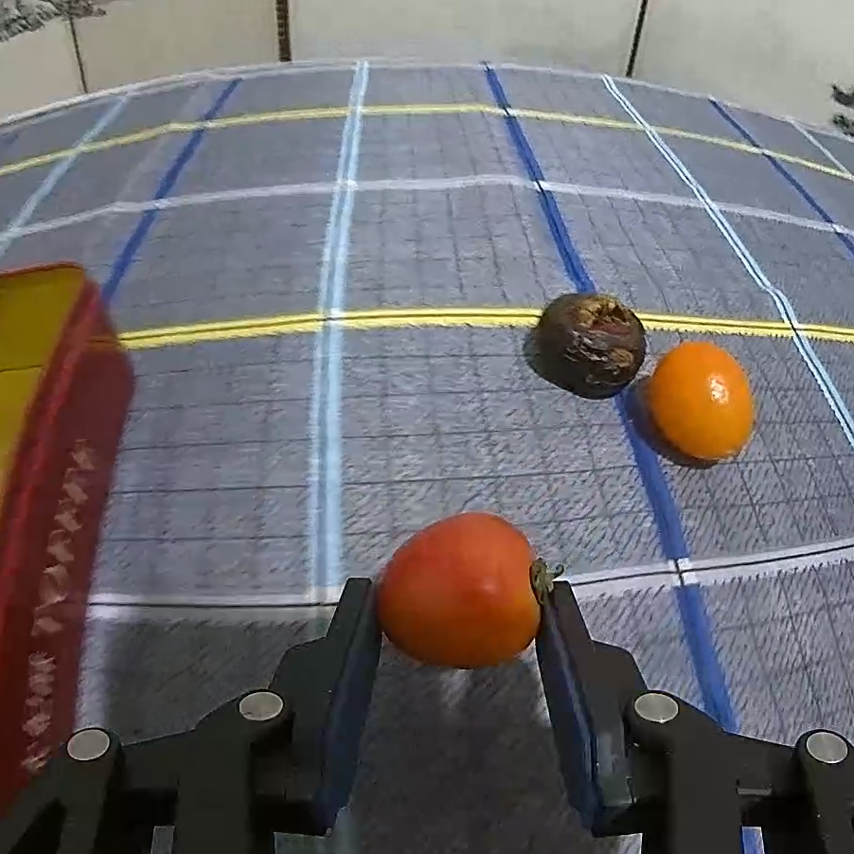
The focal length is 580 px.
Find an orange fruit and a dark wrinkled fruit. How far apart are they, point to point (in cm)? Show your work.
Orange fruit: pixel (697, 390), depth ≈ 16.8 cm
Dark wrinkled fruit: pixel (592, 344), depth ≈ 18.4 cm
Offset in the image plane ≈ 3.4 cm
Depth offset = 18.4 - 16.8 = 1.6 cm
Total distance = √(offset in the image plane² + depth offset²) = √(3.4² + 1.6²) = 3.8 cm
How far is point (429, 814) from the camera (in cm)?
11.9
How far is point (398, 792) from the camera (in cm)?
12.2
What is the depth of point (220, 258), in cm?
23.5
